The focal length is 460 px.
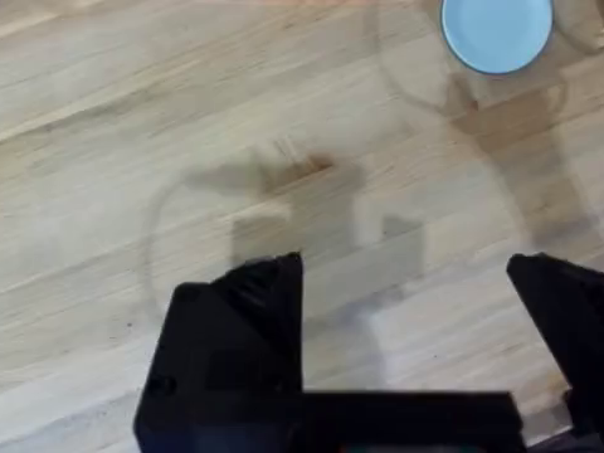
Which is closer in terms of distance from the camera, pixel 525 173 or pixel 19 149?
pixel 19 149

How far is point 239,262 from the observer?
1.529 ft

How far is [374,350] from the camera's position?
0.478 metres

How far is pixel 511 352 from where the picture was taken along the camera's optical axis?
0.489 meters

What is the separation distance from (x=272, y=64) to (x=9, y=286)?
341 millimetres

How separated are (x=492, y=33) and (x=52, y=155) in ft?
1.507

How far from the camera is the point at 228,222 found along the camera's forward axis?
46.4 cm

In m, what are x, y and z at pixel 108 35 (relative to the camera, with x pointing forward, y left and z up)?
(0.451, 0.189, 0.187)

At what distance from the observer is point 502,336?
1.600ft

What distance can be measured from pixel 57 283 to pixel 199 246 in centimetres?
14.4

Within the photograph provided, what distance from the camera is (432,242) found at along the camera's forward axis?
1.572 ft

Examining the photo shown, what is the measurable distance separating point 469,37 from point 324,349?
0.354 m

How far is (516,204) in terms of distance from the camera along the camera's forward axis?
0.484 meters

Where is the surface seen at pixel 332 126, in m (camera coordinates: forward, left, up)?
(0.469, -0.031, 0.102)

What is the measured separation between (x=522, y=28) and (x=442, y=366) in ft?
1.184

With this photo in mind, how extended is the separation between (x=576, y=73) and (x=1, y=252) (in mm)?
615

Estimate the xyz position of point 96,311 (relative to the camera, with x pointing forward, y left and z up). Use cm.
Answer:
(45.7, 20.6, -8.5)

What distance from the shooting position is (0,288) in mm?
451

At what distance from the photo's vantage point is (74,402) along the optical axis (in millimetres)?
458
